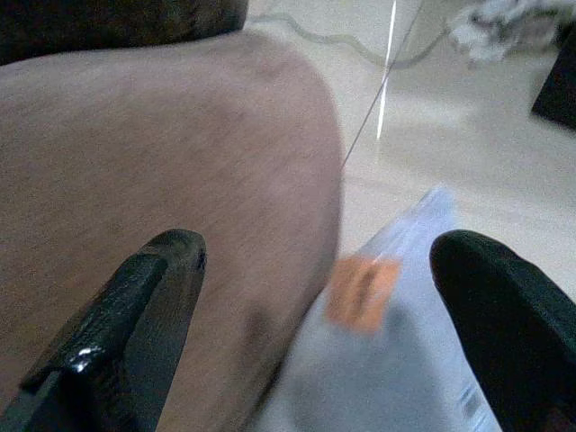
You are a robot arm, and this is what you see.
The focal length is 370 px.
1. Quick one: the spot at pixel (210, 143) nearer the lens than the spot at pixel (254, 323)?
no
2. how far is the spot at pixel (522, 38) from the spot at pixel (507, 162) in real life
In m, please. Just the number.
0.530
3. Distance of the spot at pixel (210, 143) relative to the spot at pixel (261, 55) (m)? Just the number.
0.183
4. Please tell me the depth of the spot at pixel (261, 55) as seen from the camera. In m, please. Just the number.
0.414
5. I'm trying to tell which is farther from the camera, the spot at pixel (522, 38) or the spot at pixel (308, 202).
spot at pixel (522, 38)
